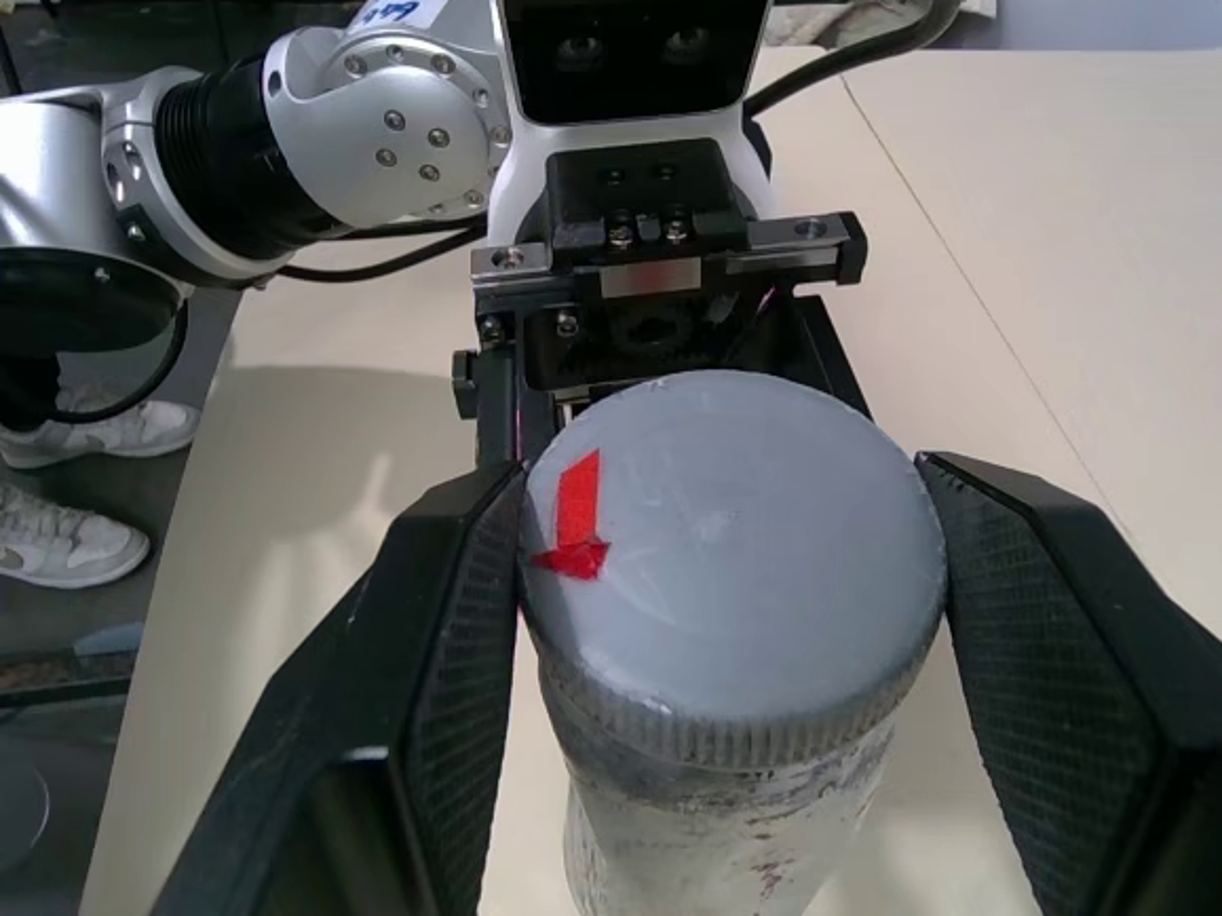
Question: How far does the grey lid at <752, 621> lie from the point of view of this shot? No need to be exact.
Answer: about 8 cm

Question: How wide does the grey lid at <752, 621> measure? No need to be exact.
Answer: about 5 cm

